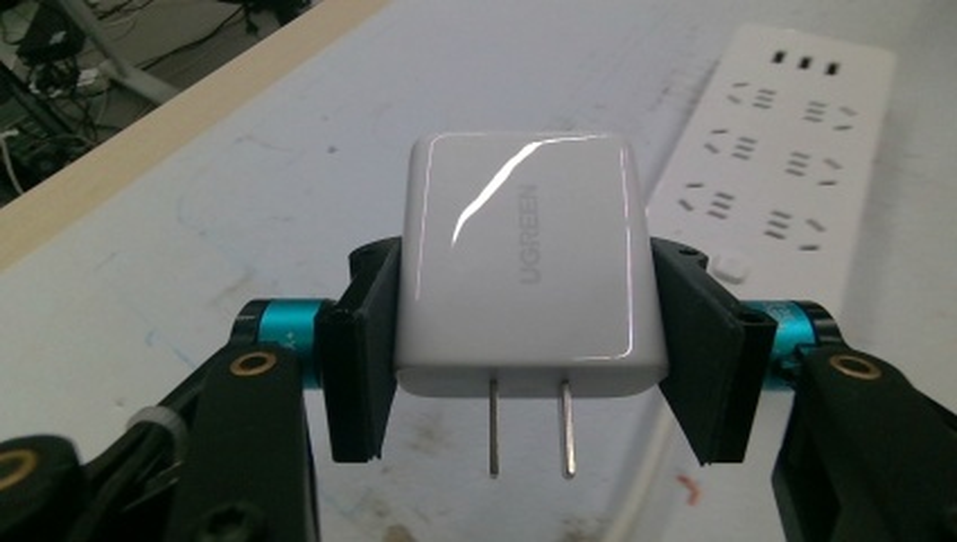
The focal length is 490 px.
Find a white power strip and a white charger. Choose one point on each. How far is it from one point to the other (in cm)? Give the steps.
White power strip: pixel (761, 186), depth ≈ 23.3 cm
White charger: pixel (529, 317), depth ≈ 9.0 cm
Gap across the image ≈ 13.5 cm
Depth gap = 23.3 − 9.0 = 14.3 cm
Distance = √(gap across the image² + depth gap²) = √(13.5² + 14.3²) = 19.7 cm
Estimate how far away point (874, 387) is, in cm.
6.5
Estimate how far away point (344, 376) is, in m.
0.076
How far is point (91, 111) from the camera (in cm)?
170.4
